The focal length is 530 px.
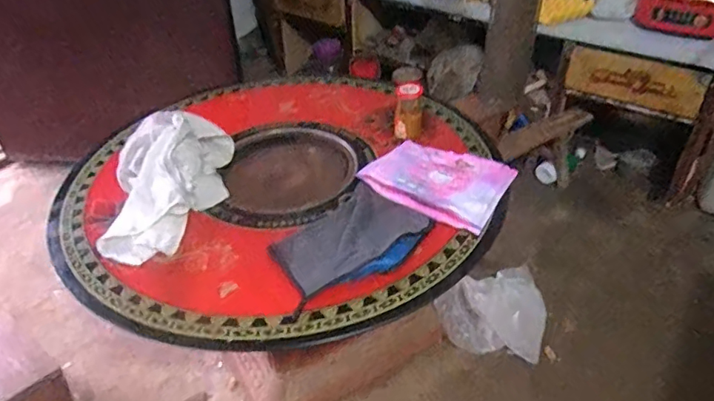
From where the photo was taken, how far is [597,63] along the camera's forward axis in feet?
4.75

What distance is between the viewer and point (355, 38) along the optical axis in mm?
1840

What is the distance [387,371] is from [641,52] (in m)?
1.06

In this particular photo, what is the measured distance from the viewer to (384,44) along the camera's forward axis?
181.4cm

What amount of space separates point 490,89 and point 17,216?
143.5 centimetres

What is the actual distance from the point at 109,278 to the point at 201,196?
0.685 feet

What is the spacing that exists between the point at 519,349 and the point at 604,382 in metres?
0.21

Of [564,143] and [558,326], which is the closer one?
[558,326]

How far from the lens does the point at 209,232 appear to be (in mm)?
924

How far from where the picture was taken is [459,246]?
2.921 ft

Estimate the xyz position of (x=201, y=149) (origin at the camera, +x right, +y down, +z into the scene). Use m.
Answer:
(-0.296, -0.096, 0.999)

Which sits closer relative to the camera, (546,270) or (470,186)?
(470,186)

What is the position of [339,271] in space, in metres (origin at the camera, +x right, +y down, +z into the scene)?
(-0.028, 0.115, 0.849)

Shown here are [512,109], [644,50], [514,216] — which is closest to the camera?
[512,109]

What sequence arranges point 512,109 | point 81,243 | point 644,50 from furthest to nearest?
point 644,50 > point 512,109 > point 81,243

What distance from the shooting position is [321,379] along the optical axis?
1.26 m

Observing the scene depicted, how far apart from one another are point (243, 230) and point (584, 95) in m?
1.07

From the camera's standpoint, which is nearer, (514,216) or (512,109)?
(512,109)

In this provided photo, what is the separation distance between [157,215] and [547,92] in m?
1.25

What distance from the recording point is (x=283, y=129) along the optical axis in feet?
3.74

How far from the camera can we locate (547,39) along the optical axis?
151.7 cm

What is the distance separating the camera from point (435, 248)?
0.89m

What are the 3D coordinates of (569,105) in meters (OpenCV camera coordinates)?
(0.669, -0.299, 1.653)
